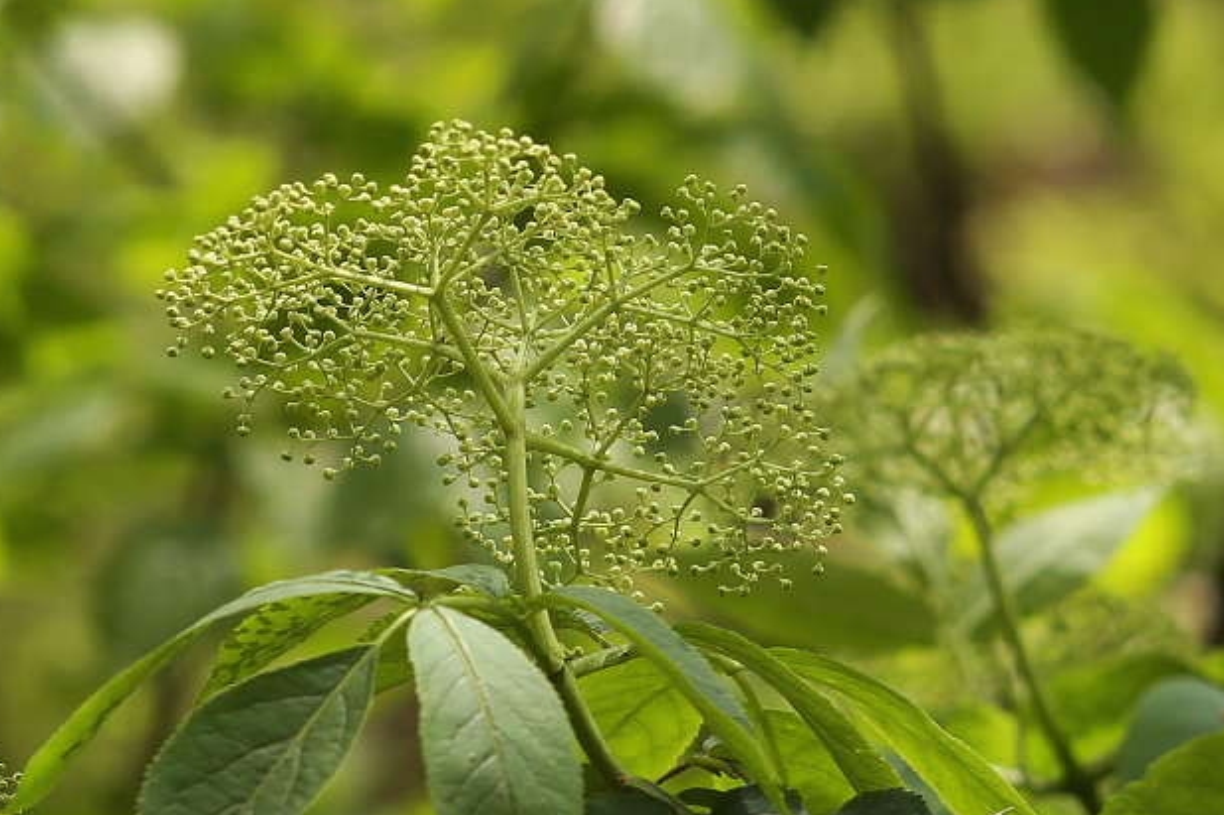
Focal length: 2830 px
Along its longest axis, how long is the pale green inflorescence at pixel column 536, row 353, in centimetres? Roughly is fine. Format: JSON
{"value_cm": 12}
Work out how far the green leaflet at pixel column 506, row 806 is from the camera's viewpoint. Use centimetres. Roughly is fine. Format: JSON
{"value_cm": 44}
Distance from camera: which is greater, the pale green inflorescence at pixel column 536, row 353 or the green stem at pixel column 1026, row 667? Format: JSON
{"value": "green stem"}
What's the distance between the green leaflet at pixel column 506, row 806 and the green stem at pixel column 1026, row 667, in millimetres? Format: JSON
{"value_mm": 232}
